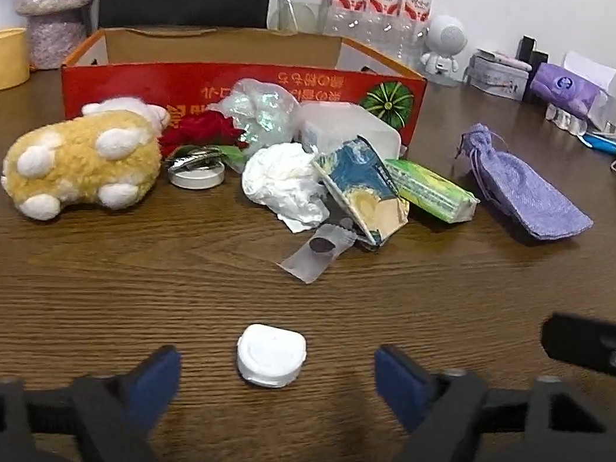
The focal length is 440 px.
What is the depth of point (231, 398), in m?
0.17
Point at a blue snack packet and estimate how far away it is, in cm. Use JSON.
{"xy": [363, 189], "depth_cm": 26.0}
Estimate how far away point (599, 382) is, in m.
0.18
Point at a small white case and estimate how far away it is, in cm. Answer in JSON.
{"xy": [270, 355], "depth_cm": 17.2}
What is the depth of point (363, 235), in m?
0.25
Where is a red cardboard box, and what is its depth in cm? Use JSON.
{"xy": [202, 80], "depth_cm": 33.4}
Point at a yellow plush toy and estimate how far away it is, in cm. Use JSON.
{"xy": [81, 163], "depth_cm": 23.8}
